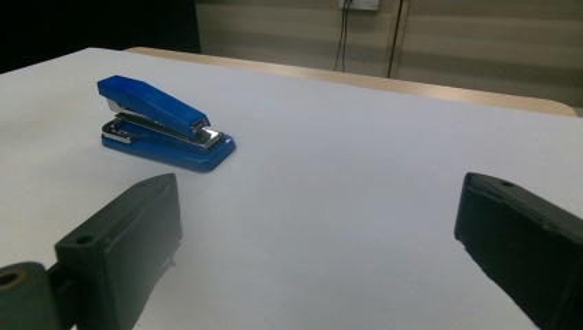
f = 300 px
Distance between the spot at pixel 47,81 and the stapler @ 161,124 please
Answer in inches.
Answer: 12.5
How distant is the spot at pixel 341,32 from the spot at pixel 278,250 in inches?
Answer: 55.4
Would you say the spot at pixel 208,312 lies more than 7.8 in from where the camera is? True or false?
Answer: False
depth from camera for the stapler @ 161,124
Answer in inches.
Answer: 10.5
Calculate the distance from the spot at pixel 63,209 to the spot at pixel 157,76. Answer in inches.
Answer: 11.0
